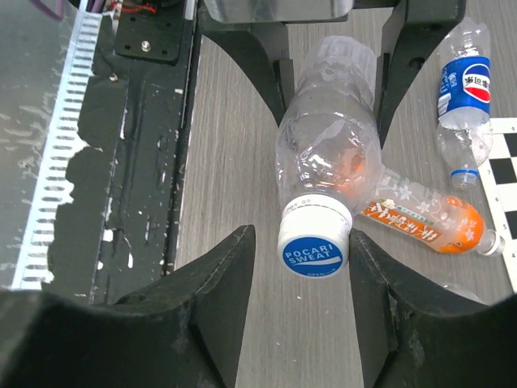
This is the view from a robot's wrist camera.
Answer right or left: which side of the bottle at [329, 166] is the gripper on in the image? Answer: left
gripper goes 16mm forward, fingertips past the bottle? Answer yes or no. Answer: no
